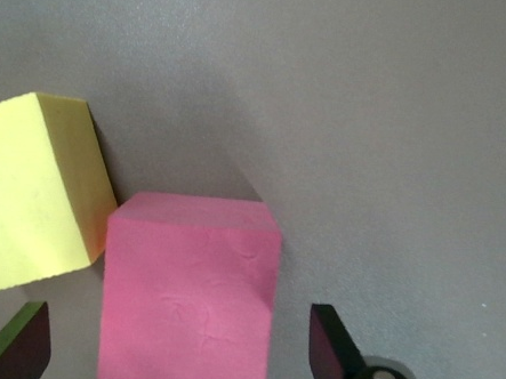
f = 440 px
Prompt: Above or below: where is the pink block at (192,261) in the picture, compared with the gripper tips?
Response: Above

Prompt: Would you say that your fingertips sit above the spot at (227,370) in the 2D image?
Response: Yes

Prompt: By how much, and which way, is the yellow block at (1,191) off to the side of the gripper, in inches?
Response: Left: 2.3 in

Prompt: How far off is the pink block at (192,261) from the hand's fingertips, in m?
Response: 0.031 m

